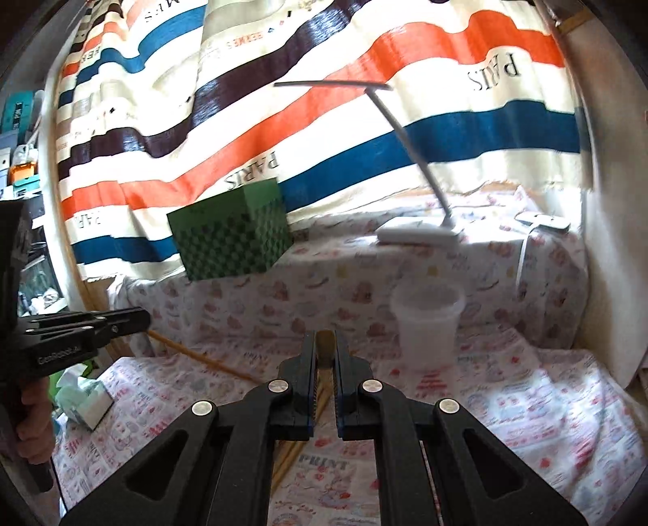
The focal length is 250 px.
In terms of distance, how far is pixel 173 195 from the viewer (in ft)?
1.366

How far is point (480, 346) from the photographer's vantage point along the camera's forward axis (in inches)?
12.09

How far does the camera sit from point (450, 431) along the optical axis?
0.049 m

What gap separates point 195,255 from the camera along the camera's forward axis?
380 millimetres

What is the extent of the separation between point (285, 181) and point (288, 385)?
17.42 inches

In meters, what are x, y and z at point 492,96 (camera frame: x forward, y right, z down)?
(0.226, 0.242, -0.254)

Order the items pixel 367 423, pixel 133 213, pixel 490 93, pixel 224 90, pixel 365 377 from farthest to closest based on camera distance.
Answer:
pixel 133 213 > pixel 224 90 > pixel 490 93 > pixel 365 377 > pixel 367 423

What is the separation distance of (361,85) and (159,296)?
1.915 ft

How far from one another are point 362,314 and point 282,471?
0.257 meters

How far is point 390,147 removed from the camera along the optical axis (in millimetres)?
363

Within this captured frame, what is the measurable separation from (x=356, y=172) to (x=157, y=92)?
0.490 m

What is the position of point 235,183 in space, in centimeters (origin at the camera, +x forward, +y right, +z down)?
(47.1, -18.4, -18.7)

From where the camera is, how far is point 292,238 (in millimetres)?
471

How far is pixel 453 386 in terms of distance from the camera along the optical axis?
258 millimetres

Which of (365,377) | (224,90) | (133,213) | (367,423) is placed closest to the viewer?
(367,423)

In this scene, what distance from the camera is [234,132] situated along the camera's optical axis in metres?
0.384

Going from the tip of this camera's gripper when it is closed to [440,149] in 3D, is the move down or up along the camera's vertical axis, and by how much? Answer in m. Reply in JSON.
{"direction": "up", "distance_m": 0.195}

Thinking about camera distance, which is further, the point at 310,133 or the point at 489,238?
the point at 310,133

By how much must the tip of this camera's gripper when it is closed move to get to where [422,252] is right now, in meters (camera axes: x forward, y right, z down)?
(0.192, 0.134, -0.064)

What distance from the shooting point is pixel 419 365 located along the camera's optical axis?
11.80 inches

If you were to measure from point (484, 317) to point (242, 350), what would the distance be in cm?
42.5

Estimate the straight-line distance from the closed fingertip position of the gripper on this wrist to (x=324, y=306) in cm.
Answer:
26.4

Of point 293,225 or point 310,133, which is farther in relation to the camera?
point 293,225

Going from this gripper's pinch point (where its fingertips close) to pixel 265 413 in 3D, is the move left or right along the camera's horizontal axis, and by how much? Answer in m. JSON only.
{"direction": "left", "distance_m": 0.018}

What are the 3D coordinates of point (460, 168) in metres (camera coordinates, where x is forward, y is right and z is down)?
(0.257, 0.171, -0.131)

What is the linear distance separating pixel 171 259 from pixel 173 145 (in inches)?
9.90
